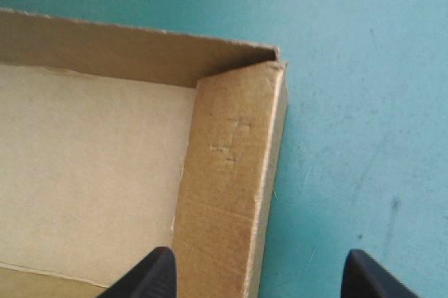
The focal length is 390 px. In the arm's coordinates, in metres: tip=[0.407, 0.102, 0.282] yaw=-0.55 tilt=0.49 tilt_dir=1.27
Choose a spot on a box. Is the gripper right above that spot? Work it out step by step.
Box: pixel (140, 135)
Spot straight below the gripper: (286, 240)
Error right in the image ~ -0.121 m
Error up in the image ~ 0.085 m
Image right, in the arm's axes = (cos(yaw), sin(yaw)) = (cos(-0.55), sin(-0.55)) = (0.853, -0.523)
Image up, in the arm's axes = (-sin(yaw), cos(yaw)) = (0.523, 0.853)
Move = error right * image right + error up * image up = -0.121 * (0.853, -0.523) + 0.085 * (0.523, 0.853) = (-0.059, 0.136) m
New position = tip + move = (0.407, 0.102) + (-0.059, 0.136) = (0.348, 0.238) m
Distance to move = sqrt((-0.059)**2 + 0.136**2) = 0.148 m
Lined up (within 0.02 m)? 0.148 >= 0.02, so no
